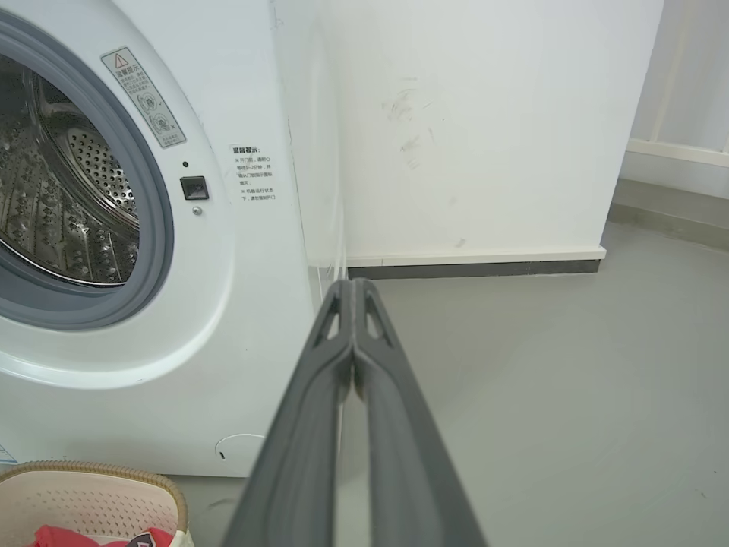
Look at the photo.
(1) Now find how far the spot at x=261, y=169 is from the spot at x=355, y=257. [mm] A rough figure will do.
Solution: ~744 mm
(2) Not the pixel distance, the real one: how far is the spot at x=146, y=142 from the spot at x=601, y=496, in mm? A rough figure will do.
Solution: ~729 mm
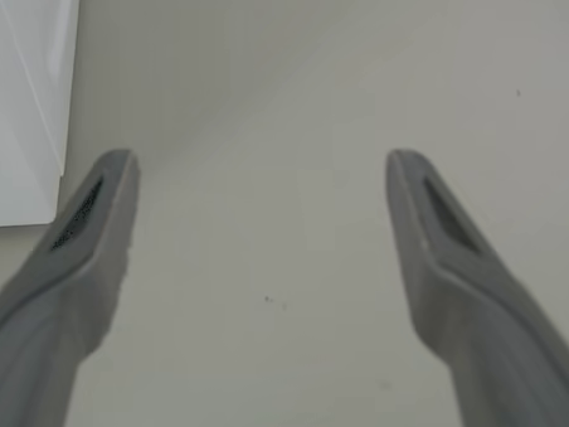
(3) Now find how far the spot at x=132, y=415 is from the spot at x=64, y=150. [mm] A rough figure will do.
Solution: ~224 mm
(4) Not the pixel distance, the real one: how far is the spot at x=189, y=150 from the spot at x=218, y=334, in mm? A rough figure will do.
Solution: ~168 mm
